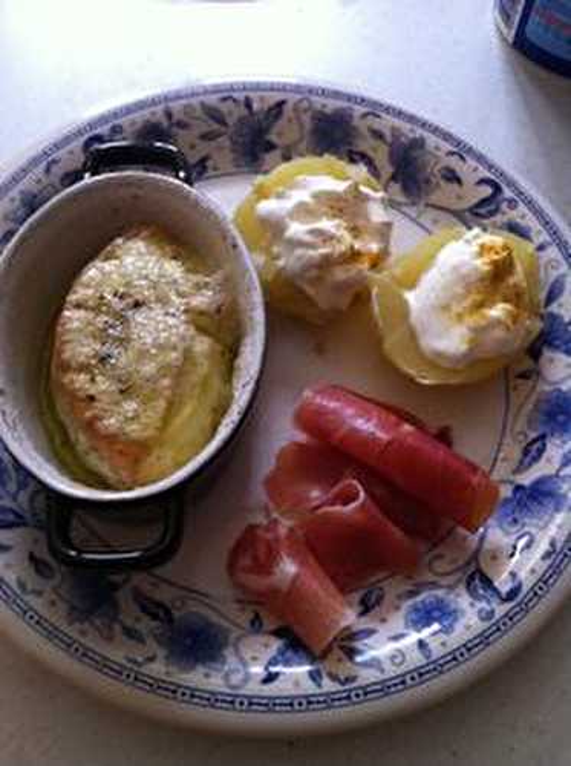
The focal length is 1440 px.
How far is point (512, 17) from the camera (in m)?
0.71
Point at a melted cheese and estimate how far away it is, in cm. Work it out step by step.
Position in the image: (143, 359)
Endpoints: (127, 484), (155, 230)
Apparent size = sqrt((155 - 127)**2 + (484 - 230)**2) = 256 px
Physical size ~ 10.1 cm
Distance from the camera = focal length * physical size / apparent size = 1440 * 10.1 / 256 = 56.8 cm
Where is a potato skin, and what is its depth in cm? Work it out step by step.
Position in the image: (261, 241)
Endpoints: (274, 307), (303, 157)
Apparent size = sqrt((303 - 274)**2 + (307 - 157)**2) = 153 px
Physical size ~ 6.6 cm
Distance from the camera = focal length * physical size / apparent size = 1440 * 6.6 / 153 = 62.1 cm
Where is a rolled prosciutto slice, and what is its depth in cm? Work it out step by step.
Position in the image: (400, 454)
Endpoints: (303, 396), (493, 509)
Apparent size = sqrt((493 - 303)**2 + (509 - 396)**2) = 221 px
Physical size ~ 8.8 cm
Distance from the camera = focal length * physical size / apparent size = 1440 * 8.8 / 221 = 57.3 cm
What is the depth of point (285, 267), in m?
0.60
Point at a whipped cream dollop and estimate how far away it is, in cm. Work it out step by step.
Position in the image: (472, 302)
Endpoints: (446, 366), (499, 236)
Apparent size = sqrt((499 - 446)**2 + (366 - 236)**2) = 140 px
Physical size ~ 5.8 cm
Distance from the camera = focal length * physical size / apparent size = 1440 * 5.8 / 140 = 59.7 cm
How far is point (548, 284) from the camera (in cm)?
62.0
